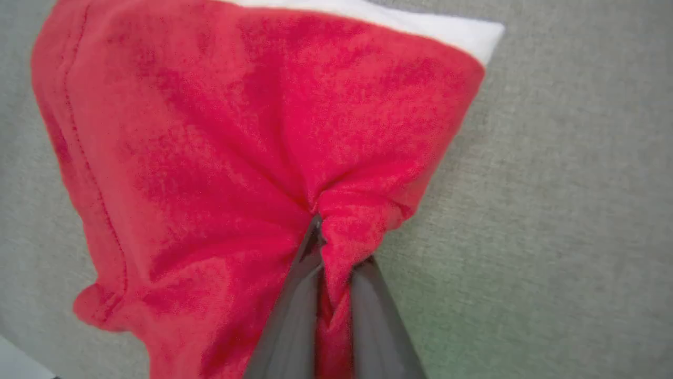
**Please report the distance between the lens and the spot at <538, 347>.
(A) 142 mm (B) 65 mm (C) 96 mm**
C

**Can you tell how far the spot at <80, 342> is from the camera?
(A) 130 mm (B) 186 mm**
A

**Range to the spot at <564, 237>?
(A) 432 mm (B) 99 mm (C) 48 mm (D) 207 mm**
B

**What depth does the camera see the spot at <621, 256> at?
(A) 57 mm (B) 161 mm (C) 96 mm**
C

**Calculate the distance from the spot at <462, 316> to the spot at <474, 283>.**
14 mm.

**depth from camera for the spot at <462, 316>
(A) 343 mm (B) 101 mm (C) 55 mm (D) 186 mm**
B

